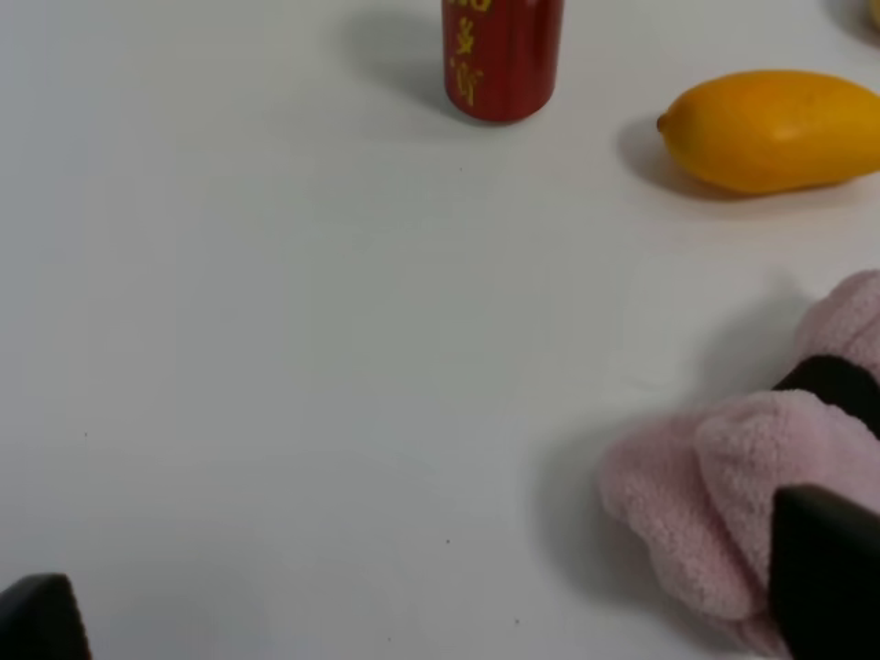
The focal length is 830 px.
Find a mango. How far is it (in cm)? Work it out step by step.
Location: (752, 131)
Endpoints: (765, 70), (774, 191)
Size in the image = √((774 - 765)² + (191 - 70)²) = 121 px
Physical size ≈ 5.6 cm
Distance = focal length × physical size / size in the image = 830 × 5.6 / 121 = 38.4 cm
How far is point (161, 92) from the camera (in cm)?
50.7
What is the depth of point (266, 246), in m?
0.427
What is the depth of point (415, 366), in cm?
37.8
